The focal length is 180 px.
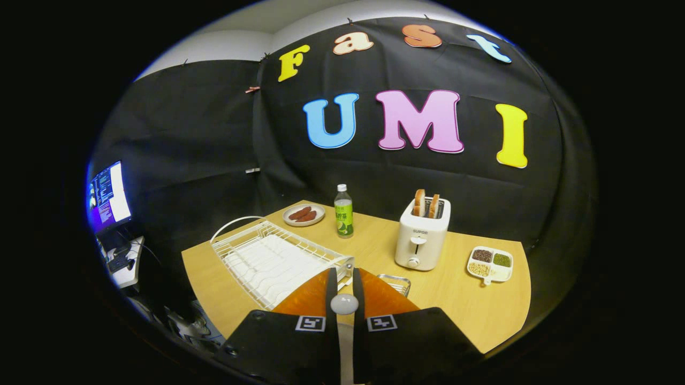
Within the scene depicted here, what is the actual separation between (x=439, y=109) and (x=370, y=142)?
0.338 metres

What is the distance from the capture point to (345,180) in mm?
816

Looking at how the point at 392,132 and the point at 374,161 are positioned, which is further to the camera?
the point at 374,161

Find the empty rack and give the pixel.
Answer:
(273, 259)

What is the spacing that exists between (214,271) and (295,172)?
0.727 metres

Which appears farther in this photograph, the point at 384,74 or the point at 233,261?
the point at 384,74

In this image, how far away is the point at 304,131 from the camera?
32.94 inches

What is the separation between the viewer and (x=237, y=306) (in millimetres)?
290

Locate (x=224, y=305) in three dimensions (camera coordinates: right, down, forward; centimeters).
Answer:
(-31.5, 31.1, 28.1)

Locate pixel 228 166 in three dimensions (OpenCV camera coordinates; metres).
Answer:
(-0.712, -0.232, 0.861)

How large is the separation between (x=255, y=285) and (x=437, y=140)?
0.817 metres

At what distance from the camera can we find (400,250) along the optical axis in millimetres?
426

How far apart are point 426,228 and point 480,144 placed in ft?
1.587

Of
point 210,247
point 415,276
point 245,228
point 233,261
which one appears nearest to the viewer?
point 415,276

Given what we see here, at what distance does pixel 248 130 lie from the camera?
36.55 inches

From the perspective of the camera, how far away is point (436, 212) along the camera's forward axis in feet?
1.383

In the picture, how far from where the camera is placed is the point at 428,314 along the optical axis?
6.1 centimetres

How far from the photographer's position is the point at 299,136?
861 millimetres
